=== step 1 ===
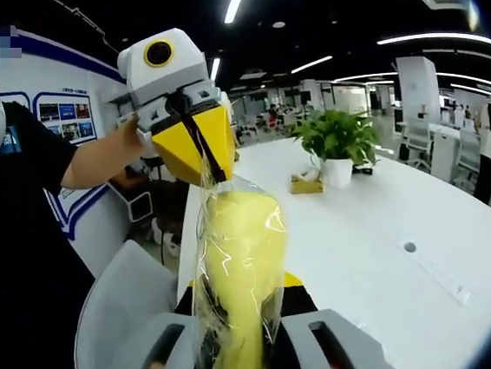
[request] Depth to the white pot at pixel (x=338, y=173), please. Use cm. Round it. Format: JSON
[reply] {"answer_cm": 67}
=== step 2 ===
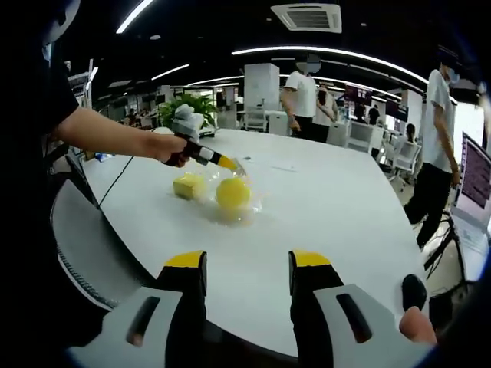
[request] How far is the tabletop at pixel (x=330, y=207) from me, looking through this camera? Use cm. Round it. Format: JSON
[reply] {"answer_cm": 42}
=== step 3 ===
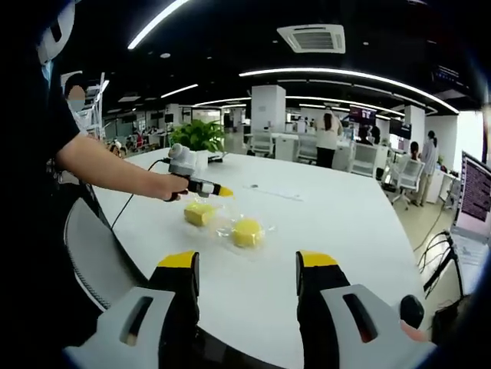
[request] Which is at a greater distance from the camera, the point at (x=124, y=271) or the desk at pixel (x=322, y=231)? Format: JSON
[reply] {"answer": "desk at pixel (x=322, y=231)"}
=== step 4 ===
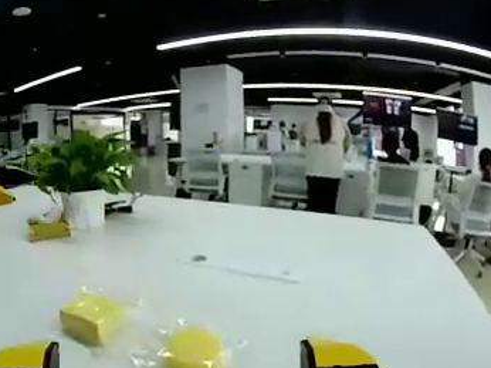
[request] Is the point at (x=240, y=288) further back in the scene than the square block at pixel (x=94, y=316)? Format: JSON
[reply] {"answer": true}
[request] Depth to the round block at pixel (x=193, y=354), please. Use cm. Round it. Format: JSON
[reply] {"answer_cm": 32}
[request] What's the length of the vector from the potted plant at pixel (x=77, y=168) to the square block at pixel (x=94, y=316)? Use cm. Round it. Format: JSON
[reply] {"answer_cm": 55}
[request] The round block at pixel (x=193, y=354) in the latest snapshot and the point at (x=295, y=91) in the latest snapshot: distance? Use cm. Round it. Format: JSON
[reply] {"answer_cm": 653}
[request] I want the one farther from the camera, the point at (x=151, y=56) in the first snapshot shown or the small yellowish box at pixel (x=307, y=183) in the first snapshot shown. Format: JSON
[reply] {"answer": "small yellowish box at pixel (x=307, y=183) in the first snapshot shown"}
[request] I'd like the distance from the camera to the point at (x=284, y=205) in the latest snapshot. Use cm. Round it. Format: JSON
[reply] {"answer_cm": 354}
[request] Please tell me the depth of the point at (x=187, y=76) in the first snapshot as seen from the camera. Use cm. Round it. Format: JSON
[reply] {"answer_cm": 15}
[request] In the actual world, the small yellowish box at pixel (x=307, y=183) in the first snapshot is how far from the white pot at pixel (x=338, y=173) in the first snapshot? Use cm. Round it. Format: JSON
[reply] {"answer_cm": 13}
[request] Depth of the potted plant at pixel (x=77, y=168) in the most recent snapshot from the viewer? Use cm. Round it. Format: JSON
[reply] {"answer_cm": 77}
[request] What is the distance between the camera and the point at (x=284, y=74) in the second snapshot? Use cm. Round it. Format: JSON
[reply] {"answer_cm": 530}
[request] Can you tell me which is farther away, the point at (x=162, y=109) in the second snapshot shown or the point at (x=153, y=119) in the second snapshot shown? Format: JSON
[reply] {"answer": "point at (x=153, y=119) in the second snapshot shown"}
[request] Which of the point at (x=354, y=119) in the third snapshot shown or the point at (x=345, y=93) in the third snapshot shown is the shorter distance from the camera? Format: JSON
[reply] {"answer": "point at (x=354, y=119) in the third snapshot shown"}
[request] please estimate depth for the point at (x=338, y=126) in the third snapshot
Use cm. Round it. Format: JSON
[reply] {"answer_cm": 233}
